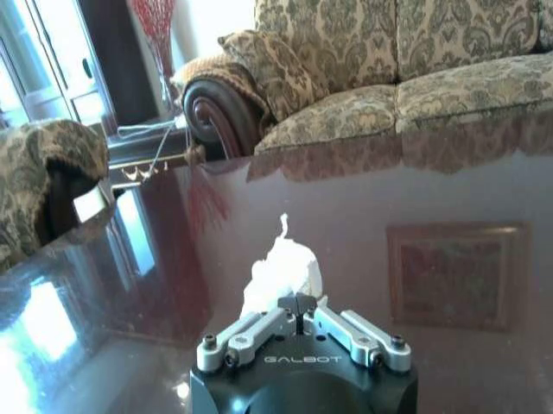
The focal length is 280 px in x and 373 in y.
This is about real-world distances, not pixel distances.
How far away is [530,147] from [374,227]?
265 millimetres

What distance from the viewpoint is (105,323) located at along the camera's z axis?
304mm

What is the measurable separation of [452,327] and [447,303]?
0.072ft

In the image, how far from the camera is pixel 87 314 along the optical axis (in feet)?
1.07

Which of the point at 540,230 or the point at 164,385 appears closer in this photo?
the point at 164,385

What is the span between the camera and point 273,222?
1.317 feet

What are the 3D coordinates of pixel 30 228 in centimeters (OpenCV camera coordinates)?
(-74.1, 3.8, 83.2)

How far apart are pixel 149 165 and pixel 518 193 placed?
1.55 meters

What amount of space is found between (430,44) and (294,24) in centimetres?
66.6

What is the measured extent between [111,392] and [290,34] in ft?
4.99

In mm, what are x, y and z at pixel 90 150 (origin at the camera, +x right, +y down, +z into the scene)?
(-661, -160, 978)

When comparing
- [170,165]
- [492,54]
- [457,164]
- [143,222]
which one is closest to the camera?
[457,164]

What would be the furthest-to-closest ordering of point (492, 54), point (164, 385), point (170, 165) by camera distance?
point (170, 165), point (492, 54), point (164, 385)

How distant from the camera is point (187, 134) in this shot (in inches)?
52.07

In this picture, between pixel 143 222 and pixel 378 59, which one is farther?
pixel 378 59

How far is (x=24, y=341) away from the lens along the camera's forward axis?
0.31 metres

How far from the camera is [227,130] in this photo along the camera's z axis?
1.16m

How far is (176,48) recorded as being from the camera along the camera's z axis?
7.050 feet

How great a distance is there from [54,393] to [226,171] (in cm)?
45.3

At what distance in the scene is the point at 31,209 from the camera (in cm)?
83.4

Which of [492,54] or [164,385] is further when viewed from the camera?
[492,54]

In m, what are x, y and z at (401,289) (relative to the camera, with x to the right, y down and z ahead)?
(0.107, 0.051, 0.246)

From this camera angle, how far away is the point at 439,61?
126.4 cm
